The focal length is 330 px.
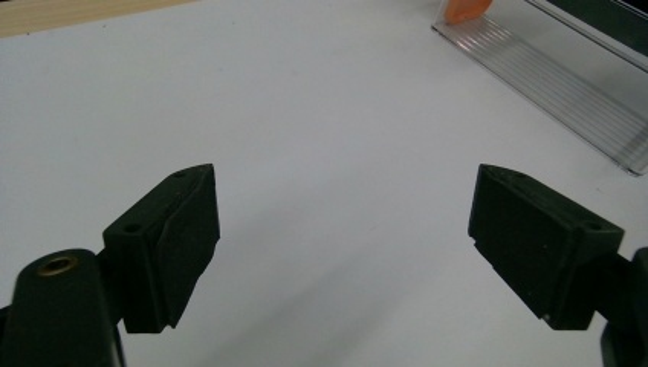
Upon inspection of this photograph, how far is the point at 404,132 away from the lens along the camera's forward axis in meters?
0.279

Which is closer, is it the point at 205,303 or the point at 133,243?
the point at 133,243

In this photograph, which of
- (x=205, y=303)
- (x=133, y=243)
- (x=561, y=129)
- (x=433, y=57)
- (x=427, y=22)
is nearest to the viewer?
(x=133, y=243)

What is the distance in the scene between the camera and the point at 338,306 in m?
0.190

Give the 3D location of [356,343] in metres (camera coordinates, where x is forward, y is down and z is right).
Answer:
(0.181, 0.087, 0.018)

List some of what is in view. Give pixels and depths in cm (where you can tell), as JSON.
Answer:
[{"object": "rack", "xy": [550, 84], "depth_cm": 34.9}, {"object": "case", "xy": [466, 9]}]

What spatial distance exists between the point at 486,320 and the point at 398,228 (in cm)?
7.5

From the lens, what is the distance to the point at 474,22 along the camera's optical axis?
1.316 feet

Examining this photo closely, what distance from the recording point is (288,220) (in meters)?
0.216

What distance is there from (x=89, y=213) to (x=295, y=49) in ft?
0.731

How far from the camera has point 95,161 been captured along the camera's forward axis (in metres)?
0.219

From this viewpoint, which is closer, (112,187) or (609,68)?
(112,187)

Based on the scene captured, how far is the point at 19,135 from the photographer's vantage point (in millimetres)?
222

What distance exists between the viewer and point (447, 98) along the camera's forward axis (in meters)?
0.313

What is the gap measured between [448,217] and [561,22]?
37.2 cm

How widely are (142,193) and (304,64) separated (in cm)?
18.2

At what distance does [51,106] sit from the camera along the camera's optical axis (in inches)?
9.42

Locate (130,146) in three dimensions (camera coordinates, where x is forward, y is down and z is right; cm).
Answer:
(23.0, -2.6, -13.5)
